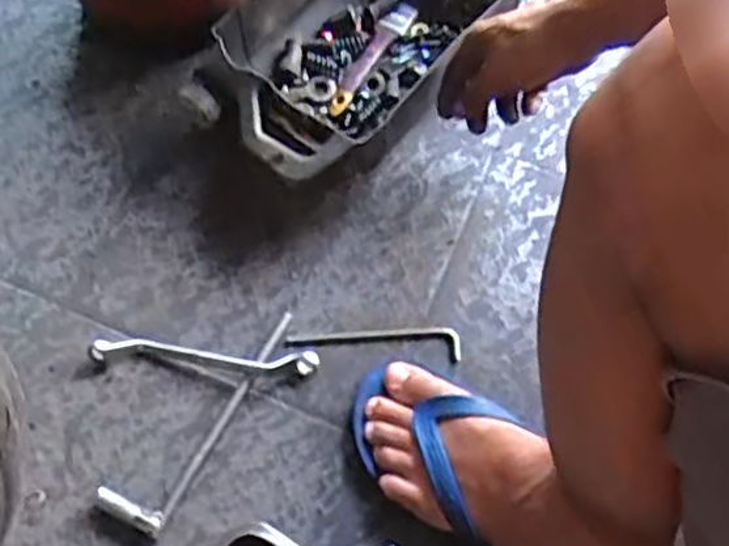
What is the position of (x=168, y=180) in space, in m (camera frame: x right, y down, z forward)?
(-0.182, -0.086, 0.723)

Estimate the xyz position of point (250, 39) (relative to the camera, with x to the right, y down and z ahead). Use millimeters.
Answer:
(-106, -217, 731)

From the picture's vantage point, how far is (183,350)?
25.79 inches

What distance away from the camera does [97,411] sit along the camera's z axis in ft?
2.128

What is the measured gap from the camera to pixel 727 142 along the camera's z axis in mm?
232

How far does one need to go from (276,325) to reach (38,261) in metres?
0.226

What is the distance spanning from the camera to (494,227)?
28.09 inches

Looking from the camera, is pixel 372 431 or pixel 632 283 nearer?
pixel 632 283

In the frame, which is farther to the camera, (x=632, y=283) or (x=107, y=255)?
(x=107, y=255)

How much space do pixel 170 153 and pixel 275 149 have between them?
129 millimetres

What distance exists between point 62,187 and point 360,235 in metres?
0.282

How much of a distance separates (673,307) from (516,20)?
400 mm

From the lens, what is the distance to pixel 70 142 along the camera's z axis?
741mm

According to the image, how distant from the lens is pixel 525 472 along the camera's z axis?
0.552m

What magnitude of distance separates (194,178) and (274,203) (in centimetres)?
7.8

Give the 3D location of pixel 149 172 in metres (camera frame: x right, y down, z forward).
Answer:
(-0.200, -0.094, 0.724)

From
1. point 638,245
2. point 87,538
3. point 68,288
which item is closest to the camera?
point 638,245

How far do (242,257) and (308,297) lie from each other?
0.072 m

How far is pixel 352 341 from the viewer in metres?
0.670

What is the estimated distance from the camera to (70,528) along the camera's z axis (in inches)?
24.03

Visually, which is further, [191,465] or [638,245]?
[191,465]

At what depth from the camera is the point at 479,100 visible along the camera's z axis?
648mm

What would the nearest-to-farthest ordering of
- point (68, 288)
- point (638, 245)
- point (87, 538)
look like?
point (638, 245), point (87, 538), point (68, 288)
